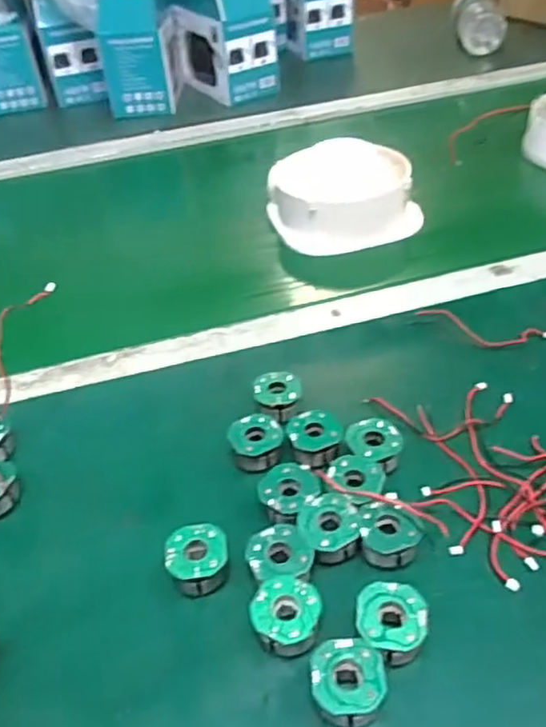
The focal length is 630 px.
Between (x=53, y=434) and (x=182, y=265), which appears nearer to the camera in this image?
(x=53, y=434)

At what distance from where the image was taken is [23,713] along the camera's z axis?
10.75 inches

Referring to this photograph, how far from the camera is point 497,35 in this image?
967 mm

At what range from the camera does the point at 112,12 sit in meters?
0.782

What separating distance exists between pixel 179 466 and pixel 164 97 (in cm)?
65.1

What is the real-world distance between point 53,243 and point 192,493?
0.916 metres

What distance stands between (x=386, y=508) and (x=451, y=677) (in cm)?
8.1

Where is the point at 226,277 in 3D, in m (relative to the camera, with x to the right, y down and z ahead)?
(-0.086, -0.160, 1.174)

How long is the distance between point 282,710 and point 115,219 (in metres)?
0.992

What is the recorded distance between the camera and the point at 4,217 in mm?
1099

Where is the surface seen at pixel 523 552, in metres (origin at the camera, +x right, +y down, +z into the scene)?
(0.128, 0.097, 0.327)

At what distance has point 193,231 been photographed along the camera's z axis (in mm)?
1140

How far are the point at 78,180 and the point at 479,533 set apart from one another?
37.40 inches

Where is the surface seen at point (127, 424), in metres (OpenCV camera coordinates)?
(-0.098, 0.041, 0.426)

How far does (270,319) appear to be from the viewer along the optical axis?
0.498 m

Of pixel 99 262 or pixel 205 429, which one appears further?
pixel 99 262

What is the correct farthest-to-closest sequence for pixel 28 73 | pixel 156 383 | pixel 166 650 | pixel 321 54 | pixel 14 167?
pixel 321 54 → pixel 28 73 → pixel 14 167 → pixel 156 383 → pixel 166 650

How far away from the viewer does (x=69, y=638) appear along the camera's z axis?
0.296m

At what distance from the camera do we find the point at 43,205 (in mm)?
1097

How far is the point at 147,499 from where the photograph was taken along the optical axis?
0.376 m

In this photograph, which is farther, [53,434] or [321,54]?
[321,54]

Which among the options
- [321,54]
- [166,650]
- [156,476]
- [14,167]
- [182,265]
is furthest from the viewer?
[182,265]

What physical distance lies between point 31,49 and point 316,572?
34.69 inches
